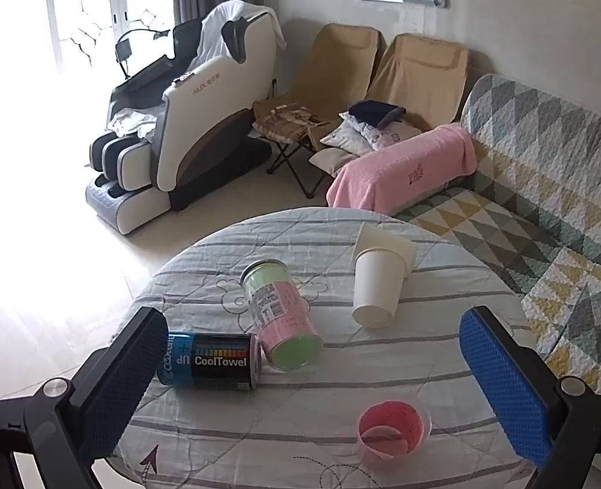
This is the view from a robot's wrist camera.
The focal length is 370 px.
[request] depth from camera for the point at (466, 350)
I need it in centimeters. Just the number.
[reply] 10.8
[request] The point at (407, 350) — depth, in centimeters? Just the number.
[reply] 42.5
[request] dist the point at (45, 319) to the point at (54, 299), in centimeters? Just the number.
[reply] 12.1
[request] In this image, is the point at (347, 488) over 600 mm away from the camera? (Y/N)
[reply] N
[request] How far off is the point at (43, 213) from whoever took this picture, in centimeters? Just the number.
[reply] 200.0
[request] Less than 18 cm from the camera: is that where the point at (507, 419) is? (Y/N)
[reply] Y
